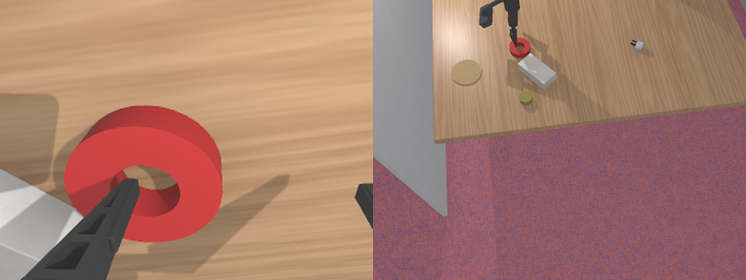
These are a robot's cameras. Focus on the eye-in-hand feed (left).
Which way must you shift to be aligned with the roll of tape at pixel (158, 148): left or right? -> Left
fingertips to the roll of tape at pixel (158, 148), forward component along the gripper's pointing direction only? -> About 0.8 cm
